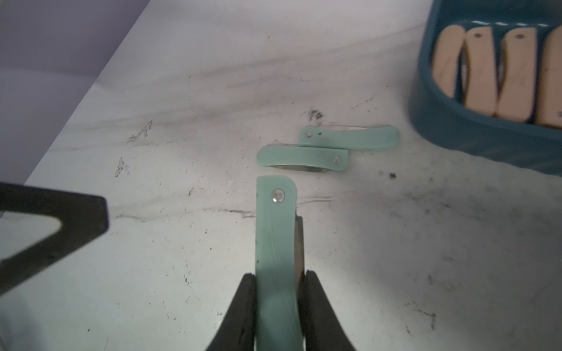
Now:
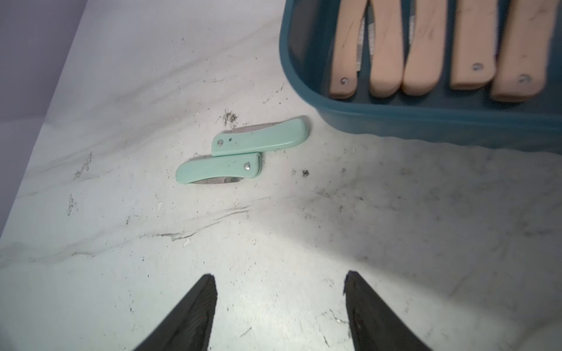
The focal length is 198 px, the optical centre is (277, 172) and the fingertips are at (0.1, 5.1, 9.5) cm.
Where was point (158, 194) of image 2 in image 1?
[229, 171]
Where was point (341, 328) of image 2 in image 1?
[424, 320]
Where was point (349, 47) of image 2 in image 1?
[446, 77]
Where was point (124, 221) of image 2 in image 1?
[186, 192]
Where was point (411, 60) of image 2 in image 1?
[503, 98]
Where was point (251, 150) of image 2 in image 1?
[342, 146]
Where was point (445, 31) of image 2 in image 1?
[534, 81]
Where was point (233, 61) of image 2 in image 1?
[321, 66]
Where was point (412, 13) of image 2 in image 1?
[501, 63]
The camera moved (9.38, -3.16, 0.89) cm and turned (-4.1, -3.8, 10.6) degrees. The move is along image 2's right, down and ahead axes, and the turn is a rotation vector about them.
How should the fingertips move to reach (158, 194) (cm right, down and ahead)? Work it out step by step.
In image 1: (229, 171)
Lens distortion: small
Corrected for the turn = (229, 171) rotated by (4.1, 3.8, -10.6) degrees = (242, 165)
Shift in x = 242 − 158 = 84 px
Pixels from centre = 242 − 277 = -35 px
Depth = (focal length × move right − pixels from centre × move ahead) / shift = (198 × 9.38 − (-35) × 0.89) / 84 = (1857.24 − (-31.15)) / 84 = 1888.39 / 84 = 22.5 cm
Right of the camera ≈ -13.5 cm
Down from the camera ≈ 2.3 cm
From the fingertips = (right, down, depth) − fingertips = (-13.5, 2.3, 22.5) − (0.1, 5.1, 9.5) = (-13.6, -2.8, 13.0) cm
If I closed now, would that point be between the fingertips? no
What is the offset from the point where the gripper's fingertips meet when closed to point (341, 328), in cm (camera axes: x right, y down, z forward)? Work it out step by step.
In image 1: (424, 320)
Lens distortion: small
Corrected for the turn = (424, 320) rotated by (4.1, 3.8, -10.6) degrees = (462, 276)
Shift in x = 462 − 341 = 121 px
Pixels from centre = 462 − 277 = 185 px
Depth = (focal length × move right − pixels from centre × move ahead) / shift = (198 × 9.38 − 185 × 0.89) / 121 = (1857.24 − 164.65) / 121 = 1692.59 / 121 = 14.0 cm
Right of the camera ≈ 4.6 cm
Down from the camera ≈ 10.4 cm
From the fingertips = (right, down, depth) − fingertips = (4.6, 10.4, 14.0) − (0.1, 5.1, 9.5) = (4.5, 5.3, 4.5) cm
If I closed now, would that point be between the fingertips? no
